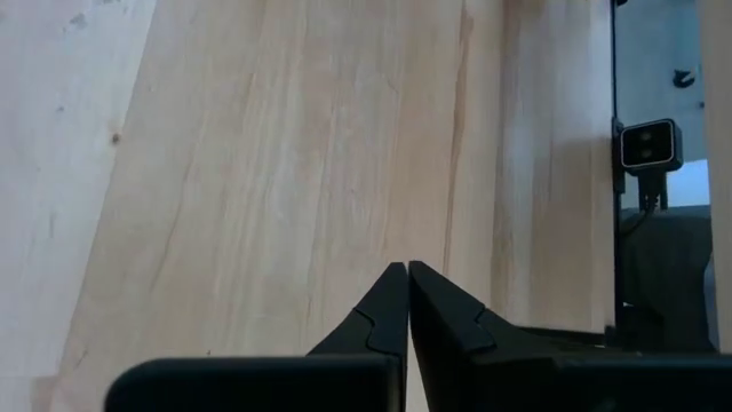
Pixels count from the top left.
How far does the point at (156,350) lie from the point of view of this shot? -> 154 mm
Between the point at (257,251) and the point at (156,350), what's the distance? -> 59 mm
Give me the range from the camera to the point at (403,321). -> 70 mm
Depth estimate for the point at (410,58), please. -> 249 mm
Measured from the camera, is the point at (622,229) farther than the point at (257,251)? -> yes
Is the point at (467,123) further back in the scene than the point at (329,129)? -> yes
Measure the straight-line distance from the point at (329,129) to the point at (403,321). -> 157 mm
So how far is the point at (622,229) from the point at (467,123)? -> 234 mm
